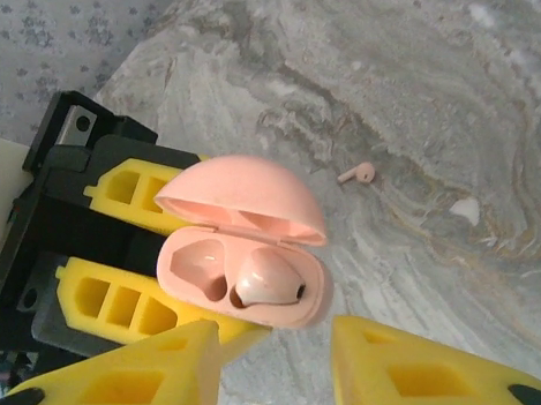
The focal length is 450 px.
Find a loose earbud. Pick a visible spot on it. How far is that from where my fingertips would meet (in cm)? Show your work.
Where the fingertips would meet: pixel (275, 339), depth ≈ 9.3 cm
Loose earbud: pixel (358, 172), depth ≈ 36.8 cm
Forward = object depth - fingertip depth = 36.8 - 9.3 = 27.5 cm
Right of the fingertips ≈ 7.1 cm
Down from the fingertips ≈ -3.3 cm
Distance = √(forward² + right² + down²) = √(27.5² + 7.1² + (-3.3)²) = 28.6 cm
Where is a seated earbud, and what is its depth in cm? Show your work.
Location: (267, 282)
Opposite edges: (239, 276), (300, 276)
Span in the image = 300 - 239 = 61 px
Real span ≈ 1.5 cm
Distance from the camera = focal length · real span / span in the image = 450 · 1.5 / 61 = 11.1 cm
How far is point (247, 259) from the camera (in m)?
0.112
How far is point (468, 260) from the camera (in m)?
0.303
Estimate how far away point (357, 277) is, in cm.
33.7
